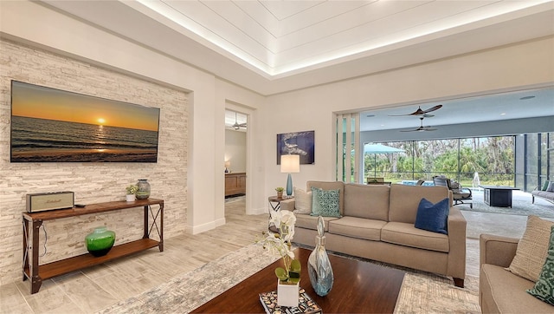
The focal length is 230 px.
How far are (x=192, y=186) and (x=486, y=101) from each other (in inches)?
287

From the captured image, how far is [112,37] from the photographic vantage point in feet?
10.1

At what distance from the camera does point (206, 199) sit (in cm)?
436

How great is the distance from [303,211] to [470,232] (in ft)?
10.5

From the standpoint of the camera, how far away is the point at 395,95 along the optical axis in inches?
168

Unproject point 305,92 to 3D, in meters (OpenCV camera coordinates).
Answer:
(0.64, -1.48, 5.33)

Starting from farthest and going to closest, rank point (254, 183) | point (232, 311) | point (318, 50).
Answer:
point (254, 183)
point (318, 50)
point (232, 311)

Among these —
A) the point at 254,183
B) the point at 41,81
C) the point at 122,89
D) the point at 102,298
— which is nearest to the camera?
the point at 102,298

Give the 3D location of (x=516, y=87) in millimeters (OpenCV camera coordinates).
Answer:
(3472, -1011, 3377)

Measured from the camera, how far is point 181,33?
3.09m

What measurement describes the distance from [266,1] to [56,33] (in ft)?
8.21

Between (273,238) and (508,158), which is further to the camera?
(508,158)

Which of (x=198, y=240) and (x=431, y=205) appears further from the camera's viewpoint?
(x=198, y=240)

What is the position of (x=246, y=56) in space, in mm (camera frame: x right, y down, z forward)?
(-556, -1810, 4215)

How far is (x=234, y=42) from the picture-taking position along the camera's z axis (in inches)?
150

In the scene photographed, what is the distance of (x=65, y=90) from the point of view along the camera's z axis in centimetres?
276

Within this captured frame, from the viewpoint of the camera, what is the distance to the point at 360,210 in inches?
136

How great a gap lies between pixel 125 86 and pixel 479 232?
6359 mm

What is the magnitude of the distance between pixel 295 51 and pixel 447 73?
255cm

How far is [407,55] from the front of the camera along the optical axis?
3717mm

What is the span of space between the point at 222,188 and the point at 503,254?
416cm

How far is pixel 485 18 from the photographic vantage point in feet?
9.74
